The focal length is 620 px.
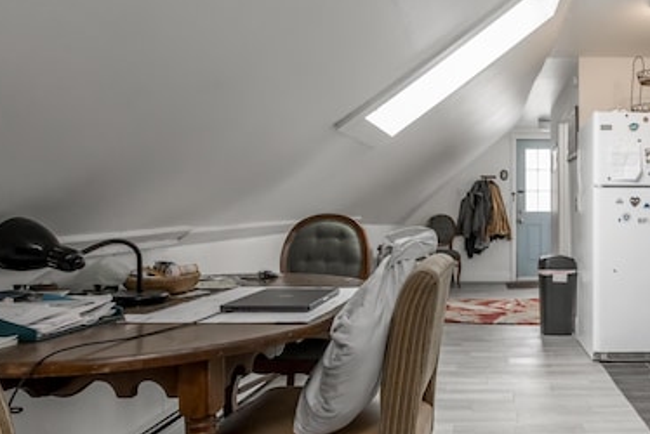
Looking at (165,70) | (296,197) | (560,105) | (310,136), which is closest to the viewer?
(165,70)

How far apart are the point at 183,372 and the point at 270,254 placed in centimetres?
261

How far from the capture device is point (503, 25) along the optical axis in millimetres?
3739

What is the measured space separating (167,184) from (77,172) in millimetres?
488

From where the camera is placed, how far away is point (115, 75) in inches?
56.9

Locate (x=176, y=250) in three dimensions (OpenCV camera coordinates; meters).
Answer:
(-0.63, 0.15, 2.70)

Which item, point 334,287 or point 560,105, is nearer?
point 334,287

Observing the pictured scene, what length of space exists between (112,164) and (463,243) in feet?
22.9

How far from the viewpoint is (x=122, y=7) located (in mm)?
1282

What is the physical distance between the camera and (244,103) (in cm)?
205

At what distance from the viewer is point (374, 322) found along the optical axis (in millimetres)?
1207

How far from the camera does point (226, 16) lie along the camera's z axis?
1567mm

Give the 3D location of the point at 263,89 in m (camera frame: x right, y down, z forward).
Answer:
(-0.19, -0.41, 2.05)

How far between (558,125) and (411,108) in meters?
2.36

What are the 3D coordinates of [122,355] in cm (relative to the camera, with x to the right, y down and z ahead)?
(-34, 23, 105)

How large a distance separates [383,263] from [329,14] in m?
0.96

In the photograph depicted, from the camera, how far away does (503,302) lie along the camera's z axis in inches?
248

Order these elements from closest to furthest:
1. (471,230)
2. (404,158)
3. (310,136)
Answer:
(310,136)
(404,158)
(471,230)

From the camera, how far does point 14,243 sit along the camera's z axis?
1.37m

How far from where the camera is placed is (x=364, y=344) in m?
1.20

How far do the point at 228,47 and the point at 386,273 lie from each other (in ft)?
2.64

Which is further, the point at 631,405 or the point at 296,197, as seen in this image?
the point at 296,197

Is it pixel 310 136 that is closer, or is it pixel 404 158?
pixel 310 136
